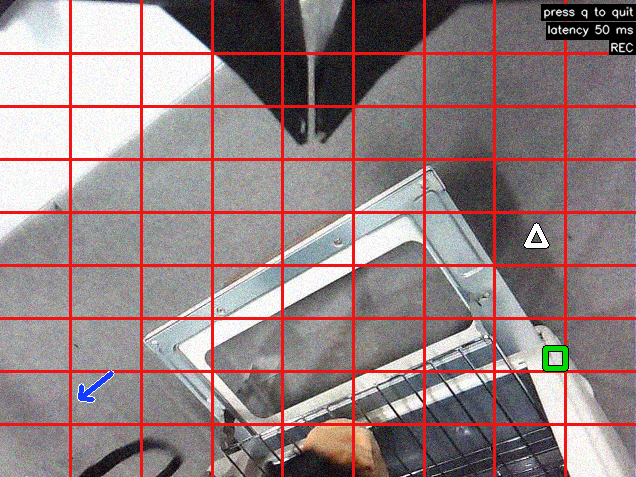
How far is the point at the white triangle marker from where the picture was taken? 34.8 cm
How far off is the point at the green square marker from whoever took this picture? 31.7 cm
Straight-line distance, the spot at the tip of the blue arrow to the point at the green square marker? 48.5 cm
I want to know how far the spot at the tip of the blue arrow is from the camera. 51.5 cm
